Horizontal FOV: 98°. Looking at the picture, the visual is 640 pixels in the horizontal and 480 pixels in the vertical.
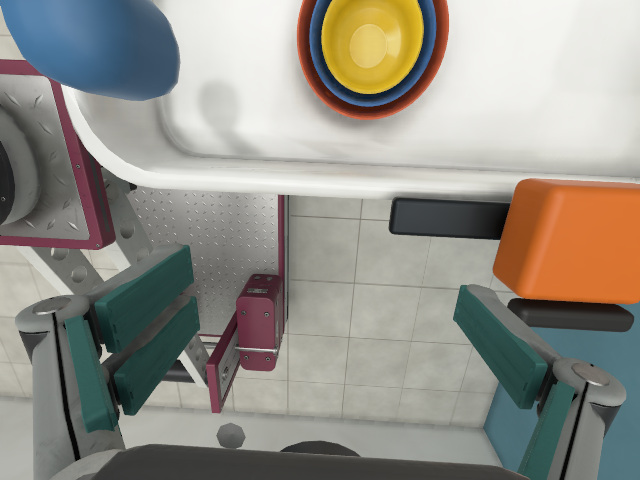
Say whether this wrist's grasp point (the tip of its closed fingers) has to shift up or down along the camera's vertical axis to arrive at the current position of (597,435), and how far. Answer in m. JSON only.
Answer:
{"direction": "down", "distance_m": 0.021}

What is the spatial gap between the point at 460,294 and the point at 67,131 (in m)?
0.414

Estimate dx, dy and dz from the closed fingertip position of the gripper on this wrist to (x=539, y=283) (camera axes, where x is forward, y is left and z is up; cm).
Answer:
(6.9, -15.4, -0.5)

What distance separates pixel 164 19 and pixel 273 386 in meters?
1.610

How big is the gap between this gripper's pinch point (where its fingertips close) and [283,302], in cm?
94.5

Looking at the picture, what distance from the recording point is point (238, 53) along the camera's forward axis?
0.332m

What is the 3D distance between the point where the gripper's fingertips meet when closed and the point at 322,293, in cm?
118.1

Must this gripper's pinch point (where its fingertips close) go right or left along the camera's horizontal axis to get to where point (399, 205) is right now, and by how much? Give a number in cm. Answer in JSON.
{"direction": "right", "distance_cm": 6.8}

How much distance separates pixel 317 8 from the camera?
27.1 centimetres

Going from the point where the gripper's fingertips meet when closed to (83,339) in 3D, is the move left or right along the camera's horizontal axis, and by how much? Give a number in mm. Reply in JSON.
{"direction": "left", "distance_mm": 57}

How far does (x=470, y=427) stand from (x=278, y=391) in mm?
1073

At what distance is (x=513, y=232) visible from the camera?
0.214 metres

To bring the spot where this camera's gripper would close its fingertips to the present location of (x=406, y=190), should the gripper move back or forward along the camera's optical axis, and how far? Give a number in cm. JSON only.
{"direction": "forward", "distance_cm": 13.2}

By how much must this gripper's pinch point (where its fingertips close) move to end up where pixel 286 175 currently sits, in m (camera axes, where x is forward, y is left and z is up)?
(0.135, 0.034, 0.087)

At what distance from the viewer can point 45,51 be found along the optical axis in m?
0.149

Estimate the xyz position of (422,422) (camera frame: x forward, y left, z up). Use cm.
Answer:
(154.7, -56.5, -100.6)

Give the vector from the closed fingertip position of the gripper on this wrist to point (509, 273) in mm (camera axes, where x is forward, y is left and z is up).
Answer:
(86, -144, 0)

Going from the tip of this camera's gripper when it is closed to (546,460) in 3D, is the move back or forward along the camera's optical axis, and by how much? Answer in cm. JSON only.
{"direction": "back", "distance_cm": 7.4}

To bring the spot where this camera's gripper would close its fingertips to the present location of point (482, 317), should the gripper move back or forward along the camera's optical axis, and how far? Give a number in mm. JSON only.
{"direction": "back", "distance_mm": 23}

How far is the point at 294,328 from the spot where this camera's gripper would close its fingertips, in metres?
1.304
